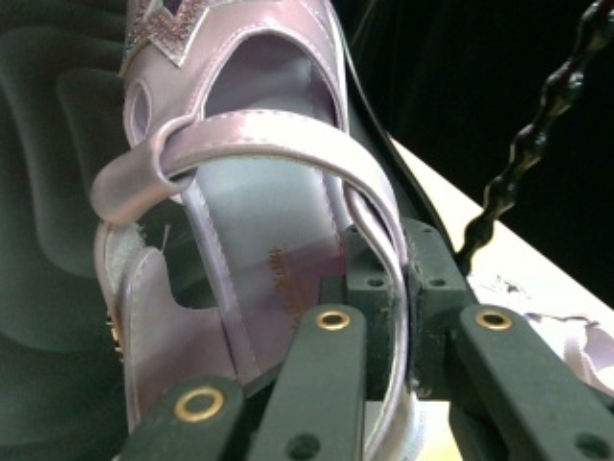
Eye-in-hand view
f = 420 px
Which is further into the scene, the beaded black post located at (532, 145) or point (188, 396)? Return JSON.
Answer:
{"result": "beaded black post located at (532, 145)"}
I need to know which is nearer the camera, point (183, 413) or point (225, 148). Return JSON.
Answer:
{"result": "point (183, 413)"}
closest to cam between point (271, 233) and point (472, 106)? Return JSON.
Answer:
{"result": "point (271, 233)"}
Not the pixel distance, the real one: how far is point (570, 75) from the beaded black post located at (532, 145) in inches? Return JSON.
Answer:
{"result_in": 1.3}
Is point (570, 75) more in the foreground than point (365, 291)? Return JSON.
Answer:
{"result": false}
